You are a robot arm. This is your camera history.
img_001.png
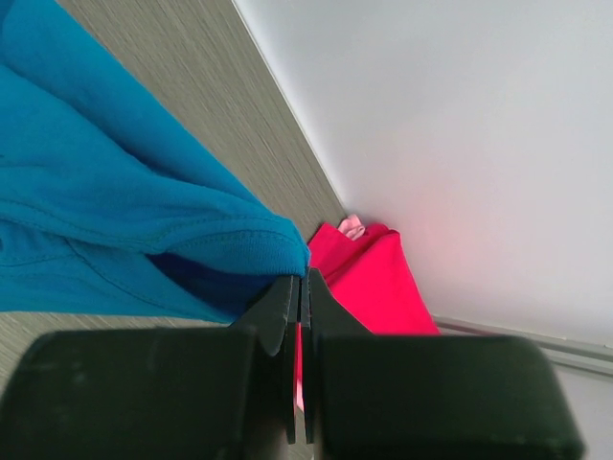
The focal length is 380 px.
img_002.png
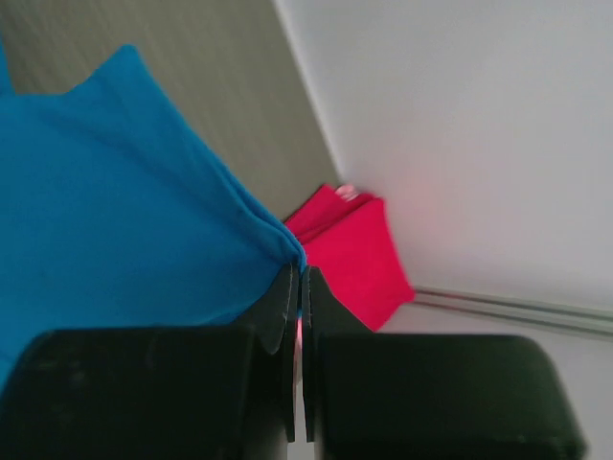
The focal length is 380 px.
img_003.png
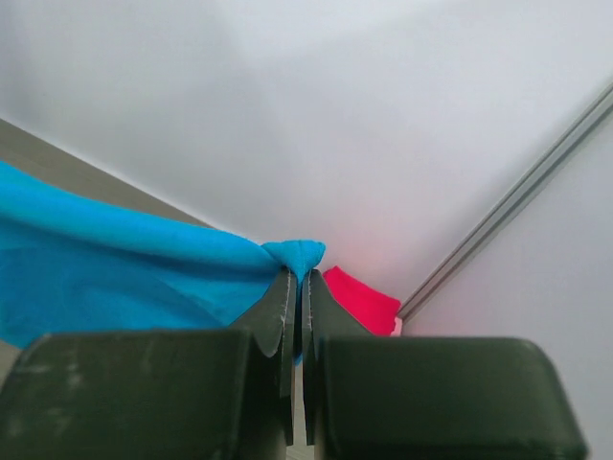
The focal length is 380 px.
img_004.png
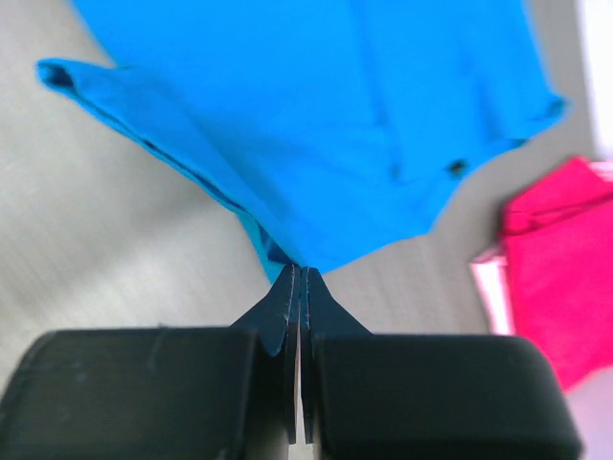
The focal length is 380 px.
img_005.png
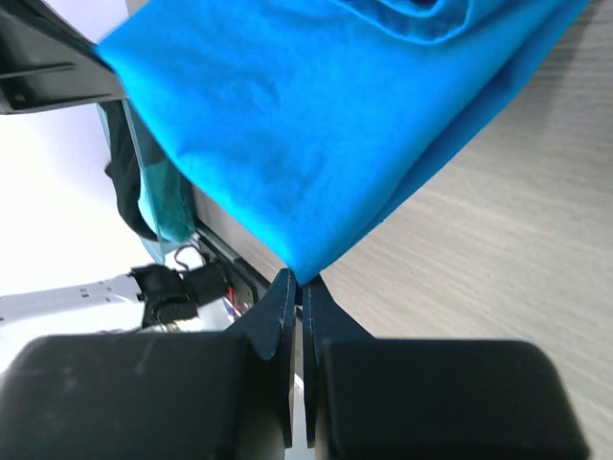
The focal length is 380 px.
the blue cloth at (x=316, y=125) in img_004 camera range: 296 millimetres
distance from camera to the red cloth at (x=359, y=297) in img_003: 840 millimetres
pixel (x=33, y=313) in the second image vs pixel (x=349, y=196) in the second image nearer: pixel (x=33, y=313) in the second image
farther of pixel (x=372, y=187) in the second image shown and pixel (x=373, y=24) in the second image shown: pixel (x=372, y=187) in the second image shown
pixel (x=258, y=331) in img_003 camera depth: 83 millimetres
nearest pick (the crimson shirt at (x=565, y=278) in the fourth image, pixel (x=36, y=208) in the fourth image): pixel (x=36, y=208) in the fourth image
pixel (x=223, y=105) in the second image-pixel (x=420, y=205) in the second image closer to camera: pixel (x=223, y=105) in the second image
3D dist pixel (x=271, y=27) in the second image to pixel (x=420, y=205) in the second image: 345 millimetres
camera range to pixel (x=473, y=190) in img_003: 728 millimetres
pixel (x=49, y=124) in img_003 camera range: 881 millimetres
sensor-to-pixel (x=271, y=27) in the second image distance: 530 millimetres
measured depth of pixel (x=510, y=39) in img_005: 144 millimetres
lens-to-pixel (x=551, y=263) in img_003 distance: 548 millimetres
